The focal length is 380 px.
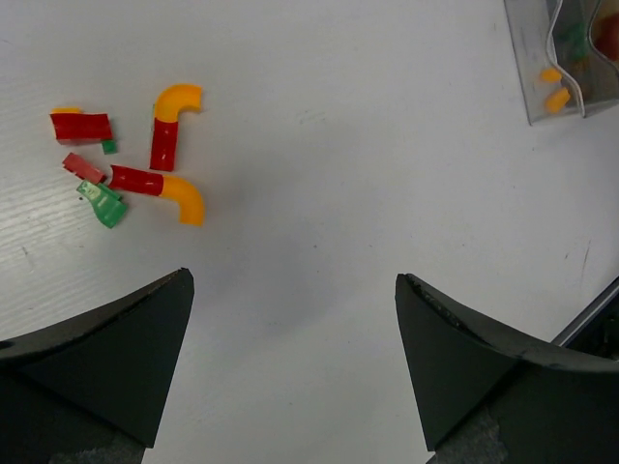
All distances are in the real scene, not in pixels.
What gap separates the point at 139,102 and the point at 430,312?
256 millimetres

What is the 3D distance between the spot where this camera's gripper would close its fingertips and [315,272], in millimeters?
193

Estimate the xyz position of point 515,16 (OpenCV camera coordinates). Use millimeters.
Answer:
(242, -254, 437)

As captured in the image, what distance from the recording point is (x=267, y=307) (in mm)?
323

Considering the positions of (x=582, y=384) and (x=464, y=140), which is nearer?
(x=582, y=384)

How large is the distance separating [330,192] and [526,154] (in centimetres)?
27.9

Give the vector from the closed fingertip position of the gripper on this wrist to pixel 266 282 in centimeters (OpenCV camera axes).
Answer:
(-3.0, 2.3, 17.2)

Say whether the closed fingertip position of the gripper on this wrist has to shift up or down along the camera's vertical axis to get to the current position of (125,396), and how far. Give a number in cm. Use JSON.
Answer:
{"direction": "down", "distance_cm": 2.4}

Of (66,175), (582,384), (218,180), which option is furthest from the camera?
(218,180)

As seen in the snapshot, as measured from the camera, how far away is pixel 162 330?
12.0 cm

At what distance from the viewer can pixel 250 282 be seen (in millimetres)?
316

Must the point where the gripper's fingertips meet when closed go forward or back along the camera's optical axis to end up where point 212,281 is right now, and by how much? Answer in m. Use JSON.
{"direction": "forward", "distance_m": 0.153}

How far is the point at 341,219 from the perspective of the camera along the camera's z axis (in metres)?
0.350

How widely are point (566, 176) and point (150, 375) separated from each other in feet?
1.830

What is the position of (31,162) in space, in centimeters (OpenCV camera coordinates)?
(-18.2, -4.7, 24.6)

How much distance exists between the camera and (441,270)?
408 mm

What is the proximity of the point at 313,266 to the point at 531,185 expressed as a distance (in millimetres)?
312

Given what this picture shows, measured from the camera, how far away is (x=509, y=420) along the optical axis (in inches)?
2.62

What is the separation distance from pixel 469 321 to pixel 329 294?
0.844 feet

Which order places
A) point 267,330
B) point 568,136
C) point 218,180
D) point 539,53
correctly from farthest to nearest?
point 568,136 → point 539,53 → point 267,330 → point 218,180

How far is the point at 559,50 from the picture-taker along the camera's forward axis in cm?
47.2

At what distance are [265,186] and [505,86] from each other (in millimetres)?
319

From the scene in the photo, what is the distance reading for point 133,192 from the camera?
271 mm

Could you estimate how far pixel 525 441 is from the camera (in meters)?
0.065

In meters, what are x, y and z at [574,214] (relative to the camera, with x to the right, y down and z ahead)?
(0.362, -0.028, 0.508)

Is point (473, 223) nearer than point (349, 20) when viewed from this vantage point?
No

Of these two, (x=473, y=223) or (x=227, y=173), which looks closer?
(x=227, y=173)
